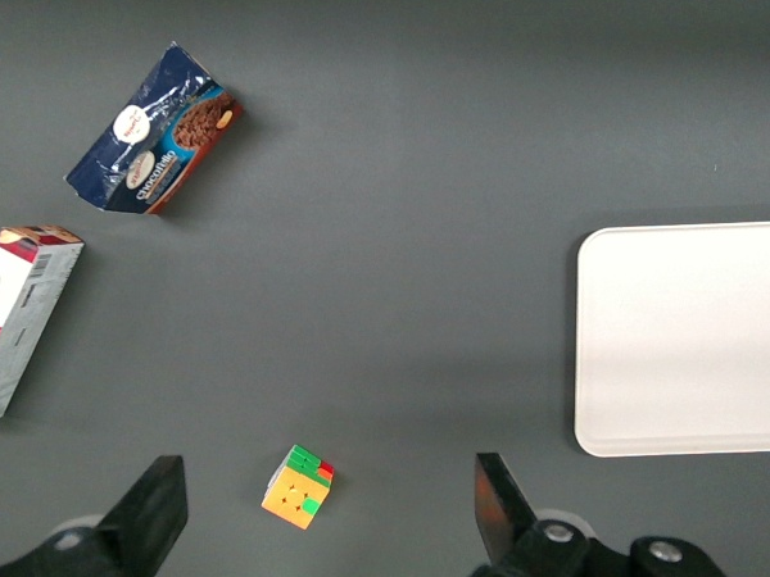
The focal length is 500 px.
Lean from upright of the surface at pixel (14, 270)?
78 deg
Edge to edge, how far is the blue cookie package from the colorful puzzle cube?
30 cm
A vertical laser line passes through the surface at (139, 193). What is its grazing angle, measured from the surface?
3 deg
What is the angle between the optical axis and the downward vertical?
7 deg
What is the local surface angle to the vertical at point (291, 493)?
89 deg
